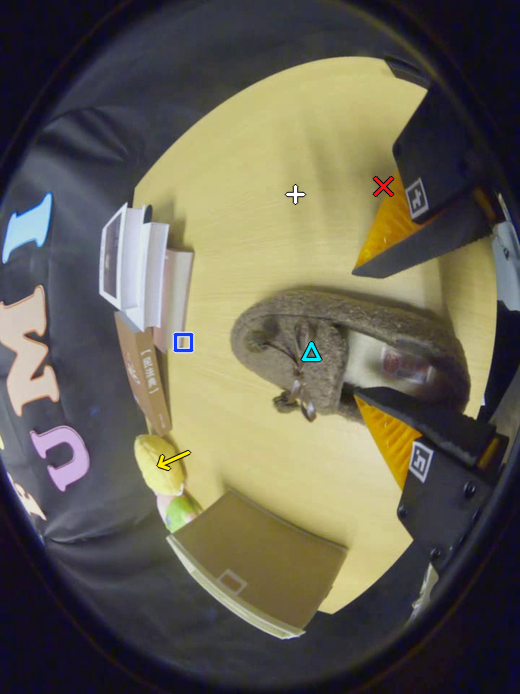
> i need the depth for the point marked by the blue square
Its depth is about 39.0 centimeters.
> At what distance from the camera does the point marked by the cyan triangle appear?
It's 16.5 centimeters away.
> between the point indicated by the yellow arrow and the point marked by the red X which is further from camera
The point indicated by the yellow arrow lies farther out.
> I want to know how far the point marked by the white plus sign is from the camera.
Roughly 21.2 centimeters from the viewpoint.
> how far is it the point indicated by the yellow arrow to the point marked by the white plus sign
roughly 60.2 centimeters
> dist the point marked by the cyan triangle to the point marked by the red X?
Straight line: 17.4 centimeters.
